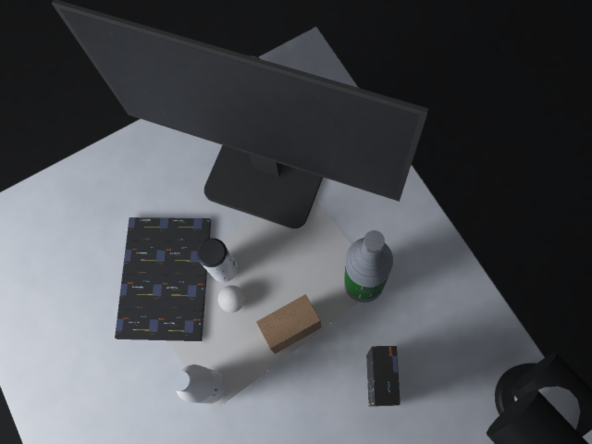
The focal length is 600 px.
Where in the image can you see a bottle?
(367,267)

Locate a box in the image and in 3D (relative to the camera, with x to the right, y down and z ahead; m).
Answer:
(383, 376), at (0.137, 0.242, 0.943)

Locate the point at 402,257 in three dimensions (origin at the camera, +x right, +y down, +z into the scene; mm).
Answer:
(206, 69, 1164)

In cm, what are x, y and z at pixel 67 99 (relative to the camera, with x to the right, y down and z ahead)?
(-86.6, -46.6, 229.4)

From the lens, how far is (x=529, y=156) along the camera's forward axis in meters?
2.117

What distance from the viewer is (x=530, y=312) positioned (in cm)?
195.7

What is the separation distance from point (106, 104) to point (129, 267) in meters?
1.283

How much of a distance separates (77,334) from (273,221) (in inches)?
17.07

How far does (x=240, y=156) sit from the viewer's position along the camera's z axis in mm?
1235

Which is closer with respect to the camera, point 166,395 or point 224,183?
point 166,395

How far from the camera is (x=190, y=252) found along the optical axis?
117.8cm

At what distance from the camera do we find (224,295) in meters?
1.111

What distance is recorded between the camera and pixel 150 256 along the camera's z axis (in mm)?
1180

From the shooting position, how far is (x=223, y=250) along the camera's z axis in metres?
1.049

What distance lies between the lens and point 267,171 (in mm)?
1209

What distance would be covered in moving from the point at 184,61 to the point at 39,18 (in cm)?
186.7

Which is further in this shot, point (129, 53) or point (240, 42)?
point (240, 42)

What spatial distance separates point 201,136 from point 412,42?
1.407 meters

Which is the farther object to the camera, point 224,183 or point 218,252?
point 224,183
